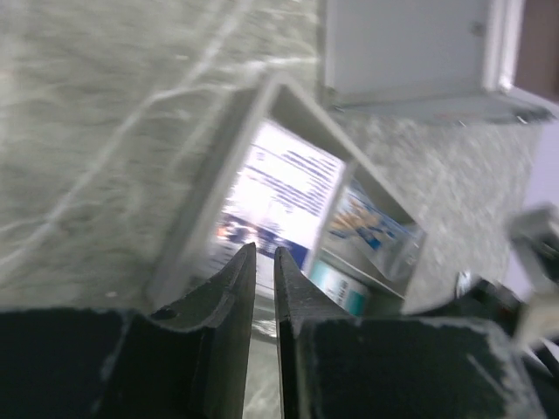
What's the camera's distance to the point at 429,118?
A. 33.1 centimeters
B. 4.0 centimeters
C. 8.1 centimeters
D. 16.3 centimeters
A. 33.1 centimeters
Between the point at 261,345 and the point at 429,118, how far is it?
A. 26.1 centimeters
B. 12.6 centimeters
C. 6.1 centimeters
A. 26.1 centimeters
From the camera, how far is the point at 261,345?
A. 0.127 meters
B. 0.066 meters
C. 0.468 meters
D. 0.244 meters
D. 0.244 meters
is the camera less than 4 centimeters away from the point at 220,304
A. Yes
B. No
B. No
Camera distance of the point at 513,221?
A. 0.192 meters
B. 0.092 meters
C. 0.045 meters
A. 0.192 meters
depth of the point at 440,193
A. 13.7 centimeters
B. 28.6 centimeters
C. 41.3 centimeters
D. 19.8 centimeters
C. 41.3 centimeters
